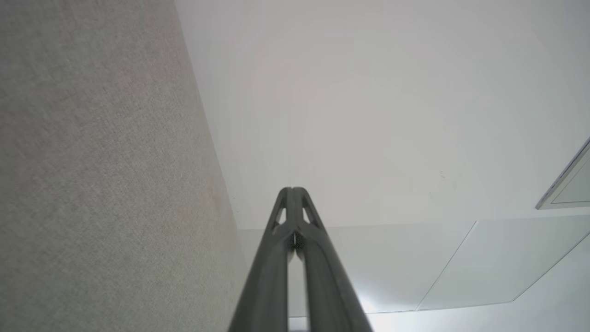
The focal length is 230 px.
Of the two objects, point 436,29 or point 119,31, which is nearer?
point 119,31

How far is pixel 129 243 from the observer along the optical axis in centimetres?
19.1

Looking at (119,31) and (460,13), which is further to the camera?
(460,13)

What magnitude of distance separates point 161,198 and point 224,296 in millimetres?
307

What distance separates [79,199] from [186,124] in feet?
0.580

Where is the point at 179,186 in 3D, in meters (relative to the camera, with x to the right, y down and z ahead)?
(-0.138, 0.035, 0.277)

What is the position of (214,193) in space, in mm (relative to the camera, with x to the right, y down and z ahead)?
(-141, 64, 410)

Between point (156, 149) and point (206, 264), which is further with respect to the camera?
point (206, 264)

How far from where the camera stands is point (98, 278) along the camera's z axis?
0.531 ft

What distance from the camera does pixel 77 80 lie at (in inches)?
5.85

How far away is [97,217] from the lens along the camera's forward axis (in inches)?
6.36

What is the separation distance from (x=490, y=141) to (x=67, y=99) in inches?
29.91

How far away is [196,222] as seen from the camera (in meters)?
0.321

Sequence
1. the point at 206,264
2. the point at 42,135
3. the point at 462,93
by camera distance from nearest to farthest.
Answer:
the point at 42,135 < the point at 206,264 < the point at 462,93

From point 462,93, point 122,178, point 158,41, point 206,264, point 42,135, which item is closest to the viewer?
point 42,135

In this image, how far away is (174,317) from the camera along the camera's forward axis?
0.843ft

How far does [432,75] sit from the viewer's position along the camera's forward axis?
46.6 centimetres

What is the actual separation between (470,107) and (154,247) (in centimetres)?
64.0

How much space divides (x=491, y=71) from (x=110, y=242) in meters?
0.671

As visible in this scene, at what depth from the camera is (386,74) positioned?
47.5 cm

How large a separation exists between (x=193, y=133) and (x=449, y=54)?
502 millimetres

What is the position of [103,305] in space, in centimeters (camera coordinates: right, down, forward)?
(-14.4, 11.3, 16.6)

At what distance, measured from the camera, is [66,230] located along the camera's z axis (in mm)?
139
